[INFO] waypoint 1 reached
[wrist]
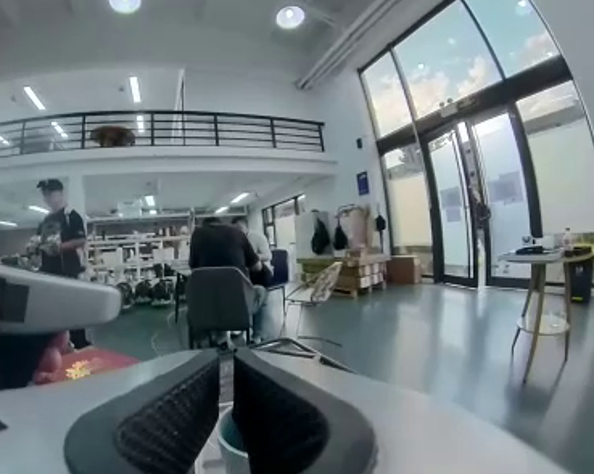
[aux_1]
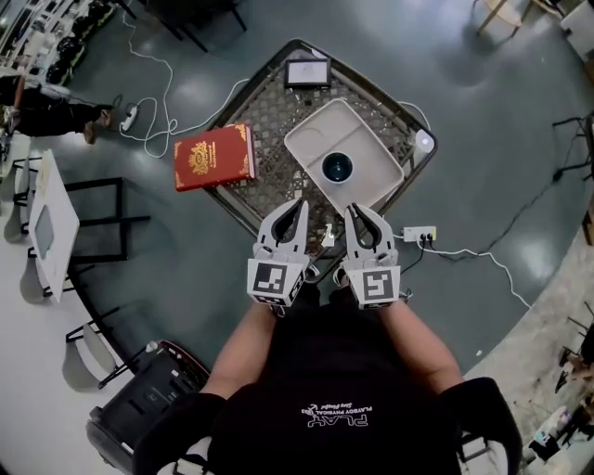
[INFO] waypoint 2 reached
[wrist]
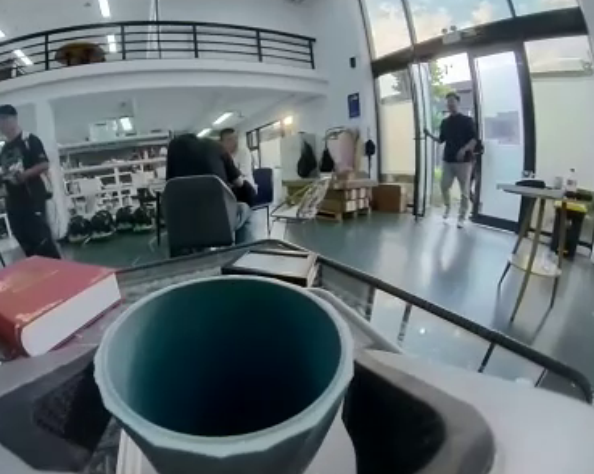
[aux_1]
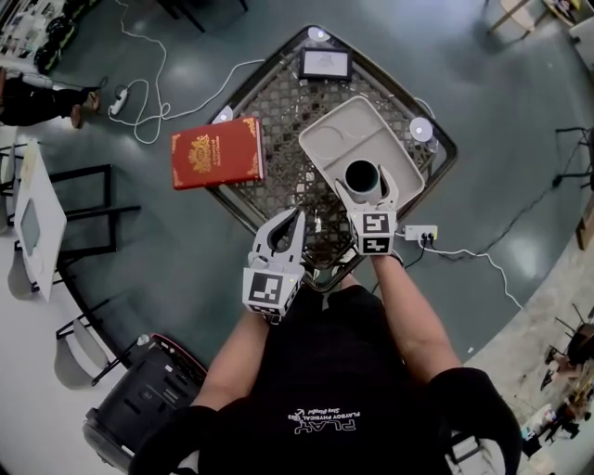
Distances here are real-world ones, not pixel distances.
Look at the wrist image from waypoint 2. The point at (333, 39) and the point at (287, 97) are 4.9 feet apart.
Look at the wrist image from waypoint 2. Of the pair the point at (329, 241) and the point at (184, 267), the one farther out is the point at (329, 241).
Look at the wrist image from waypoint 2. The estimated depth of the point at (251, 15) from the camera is 11.9 feet.
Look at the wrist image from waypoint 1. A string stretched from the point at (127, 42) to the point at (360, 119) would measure 16.0 feet.
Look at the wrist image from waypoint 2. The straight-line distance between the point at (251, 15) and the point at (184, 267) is 17.5 feet.
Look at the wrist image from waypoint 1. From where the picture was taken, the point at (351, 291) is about 11.9 feet away.
